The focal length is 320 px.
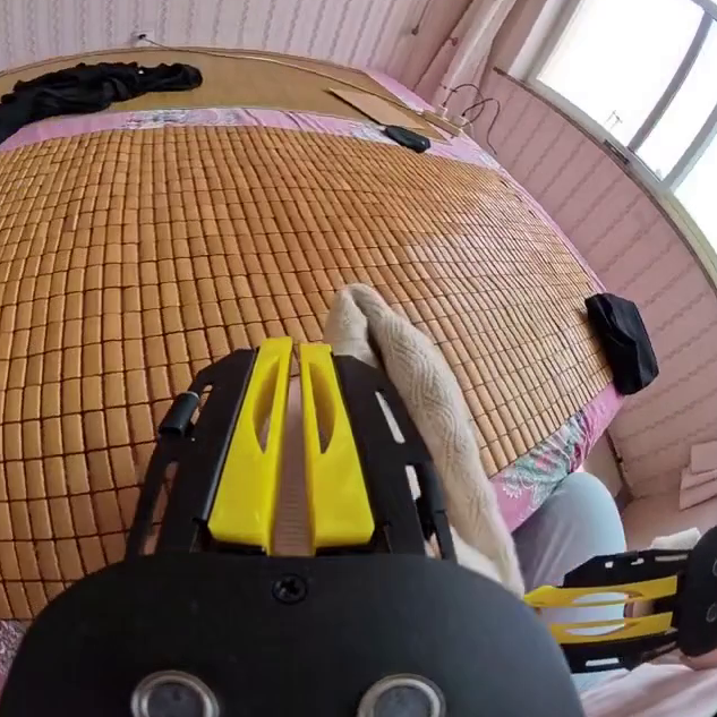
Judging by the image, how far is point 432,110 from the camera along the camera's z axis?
1250mm

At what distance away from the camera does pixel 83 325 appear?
273mm

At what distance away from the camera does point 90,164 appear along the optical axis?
0.371 m

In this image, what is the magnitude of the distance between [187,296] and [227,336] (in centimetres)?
7.8

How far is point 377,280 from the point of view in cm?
49.9

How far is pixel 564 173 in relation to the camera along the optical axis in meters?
1.325

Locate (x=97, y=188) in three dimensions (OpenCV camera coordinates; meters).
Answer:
(-0.419, -0.280, 0.356)

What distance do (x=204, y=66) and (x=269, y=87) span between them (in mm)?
331

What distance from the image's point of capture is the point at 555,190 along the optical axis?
1.396 metres

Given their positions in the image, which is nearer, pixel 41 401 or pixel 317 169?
pixel 41 401

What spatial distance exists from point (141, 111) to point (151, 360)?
71.9cm

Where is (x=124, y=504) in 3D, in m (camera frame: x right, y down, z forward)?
(-0.208, 0.140, 0.222)

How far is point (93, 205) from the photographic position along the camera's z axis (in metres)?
0.339

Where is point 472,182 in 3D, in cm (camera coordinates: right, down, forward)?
(38.8, -55.0, 90.6)

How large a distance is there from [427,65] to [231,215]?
2.028m

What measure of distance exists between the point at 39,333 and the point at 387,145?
939 millimetres

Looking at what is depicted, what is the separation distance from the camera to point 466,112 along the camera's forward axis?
1584 millimetres

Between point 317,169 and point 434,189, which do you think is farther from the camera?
point 434,189

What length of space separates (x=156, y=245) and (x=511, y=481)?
0.590 m

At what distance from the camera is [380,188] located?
64.7cm

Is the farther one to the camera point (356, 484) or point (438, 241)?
point (438, 241)

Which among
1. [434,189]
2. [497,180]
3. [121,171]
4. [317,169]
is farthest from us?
[497,180]

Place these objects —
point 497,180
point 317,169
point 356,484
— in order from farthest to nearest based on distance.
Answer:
point 497,180
point 317,169
point 356,484
